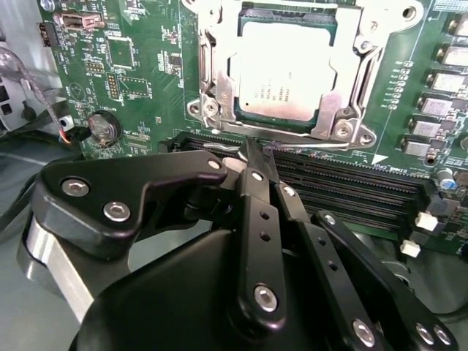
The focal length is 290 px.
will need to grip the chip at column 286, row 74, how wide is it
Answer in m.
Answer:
0.044 metres
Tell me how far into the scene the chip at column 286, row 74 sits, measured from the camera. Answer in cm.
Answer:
13.4 centimetres
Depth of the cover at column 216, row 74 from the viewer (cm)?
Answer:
14.5 centimetres
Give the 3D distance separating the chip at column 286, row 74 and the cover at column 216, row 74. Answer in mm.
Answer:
35 millimetres
